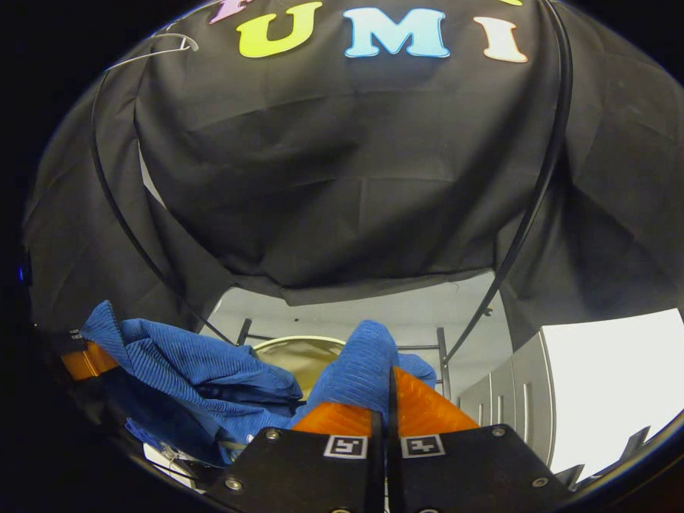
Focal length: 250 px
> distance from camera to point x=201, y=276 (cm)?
105.2
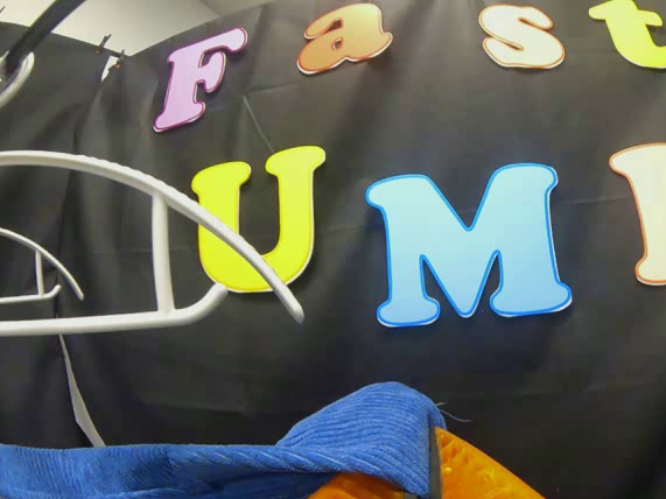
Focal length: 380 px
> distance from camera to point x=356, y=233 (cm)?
69.0
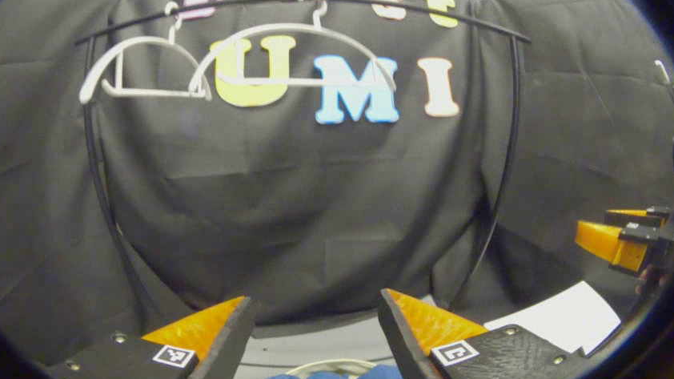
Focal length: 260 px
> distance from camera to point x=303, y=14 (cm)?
81.7
